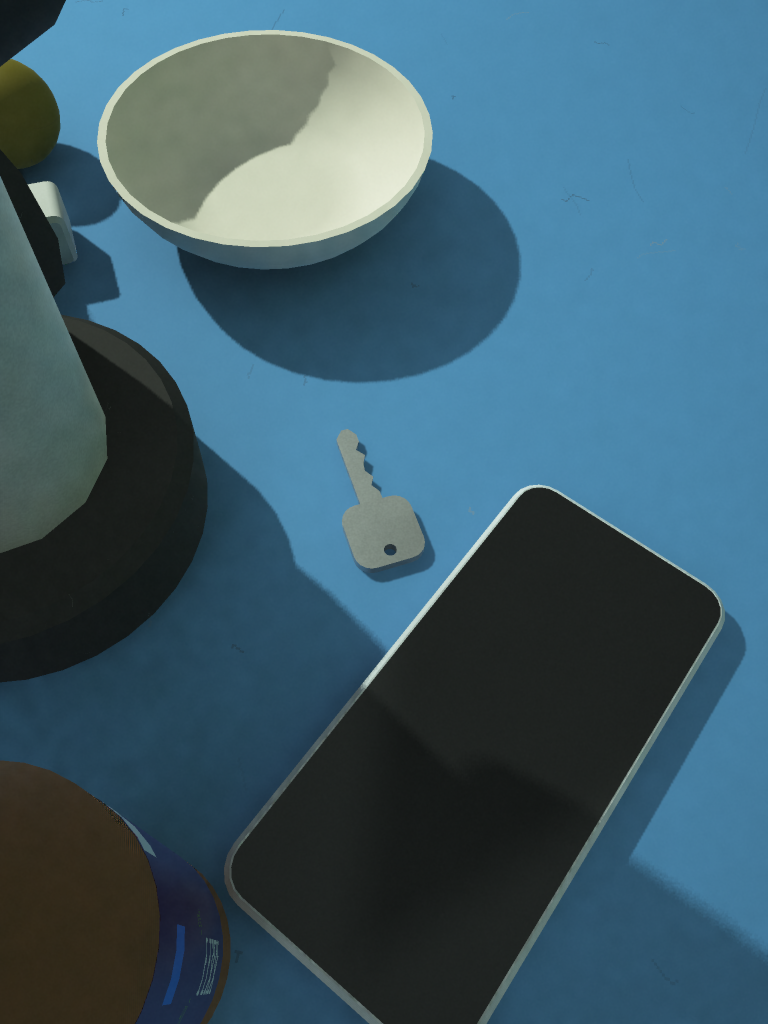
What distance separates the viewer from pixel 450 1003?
19.4 centimetres

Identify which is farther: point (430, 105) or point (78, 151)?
point (430, 105)

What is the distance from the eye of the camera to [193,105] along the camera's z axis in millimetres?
336

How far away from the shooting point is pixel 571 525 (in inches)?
10.16

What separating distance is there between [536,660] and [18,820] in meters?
0.158

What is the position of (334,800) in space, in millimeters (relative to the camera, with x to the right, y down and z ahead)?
(-13, 75, 216)

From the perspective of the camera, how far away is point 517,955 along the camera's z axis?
0.200m

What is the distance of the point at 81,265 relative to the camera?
0.315m

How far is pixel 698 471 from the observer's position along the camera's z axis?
0.917 feet

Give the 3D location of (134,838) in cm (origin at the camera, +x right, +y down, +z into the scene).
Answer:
(-4.0, 5.2, 13.3)

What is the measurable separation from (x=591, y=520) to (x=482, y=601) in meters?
0.045

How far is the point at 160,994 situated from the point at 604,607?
15.8cm

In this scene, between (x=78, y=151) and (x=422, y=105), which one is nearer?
(x=422, y=105)

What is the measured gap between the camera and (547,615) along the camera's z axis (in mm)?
243

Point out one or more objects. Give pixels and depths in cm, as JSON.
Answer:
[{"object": "phone", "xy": [476, 765], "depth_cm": 22.1}]

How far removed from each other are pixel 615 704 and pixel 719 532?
7.4cm

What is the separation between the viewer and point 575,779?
0.723ft

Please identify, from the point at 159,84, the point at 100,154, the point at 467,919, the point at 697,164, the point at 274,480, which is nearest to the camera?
the point at 467,919
